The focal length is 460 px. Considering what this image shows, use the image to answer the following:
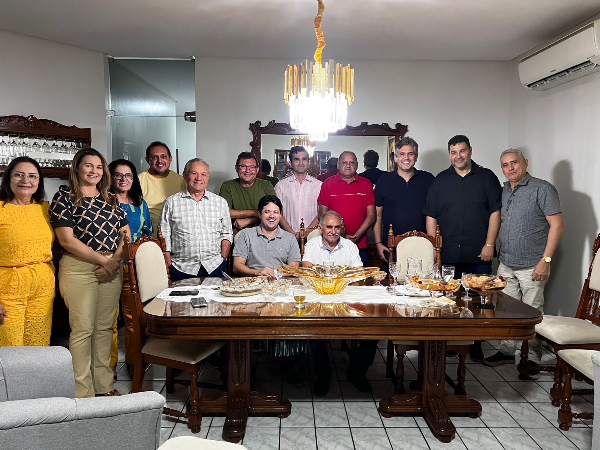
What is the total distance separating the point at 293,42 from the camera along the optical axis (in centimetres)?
428

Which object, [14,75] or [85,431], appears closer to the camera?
[85,431]

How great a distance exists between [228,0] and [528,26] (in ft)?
7.80

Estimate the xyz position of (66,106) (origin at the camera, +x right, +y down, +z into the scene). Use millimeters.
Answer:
(-2272, -1150, 4508)

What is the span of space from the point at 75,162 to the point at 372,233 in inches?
118

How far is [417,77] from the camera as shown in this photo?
4.91 meters

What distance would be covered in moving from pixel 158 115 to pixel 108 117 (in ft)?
1.71

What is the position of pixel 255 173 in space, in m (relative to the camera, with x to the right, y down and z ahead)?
(-0.38, -0.44, 3.95)

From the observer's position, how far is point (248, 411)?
2553mm

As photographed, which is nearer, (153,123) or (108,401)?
(108,401)

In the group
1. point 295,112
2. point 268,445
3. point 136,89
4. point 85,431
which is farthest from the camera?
point 136,89

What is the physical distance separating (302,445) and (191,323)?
85 centimetres

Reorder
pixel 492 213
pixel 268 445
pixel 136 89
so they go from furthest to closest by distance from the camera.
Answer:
pixel 136 89 → pixel 492 213 → pixel 268 445

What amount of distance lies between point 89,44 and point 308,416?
3.92 meters

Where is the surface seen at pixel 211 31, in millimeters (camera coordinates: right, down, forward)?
(-758, -1655, 3963)

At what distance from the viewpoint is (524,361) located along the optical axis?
3248 millimetres

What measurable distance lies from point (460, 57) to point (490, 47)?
444 millimetres

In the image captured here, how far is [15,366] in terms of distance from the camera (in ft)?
5.54

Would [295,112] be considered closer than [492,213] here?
Yes

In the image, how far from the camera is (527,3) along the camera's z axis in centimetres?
323

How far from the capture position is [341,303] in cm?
239

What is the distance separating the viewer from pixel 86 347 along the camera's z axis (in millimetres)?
2730

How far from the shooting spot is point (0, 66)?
4.04 m
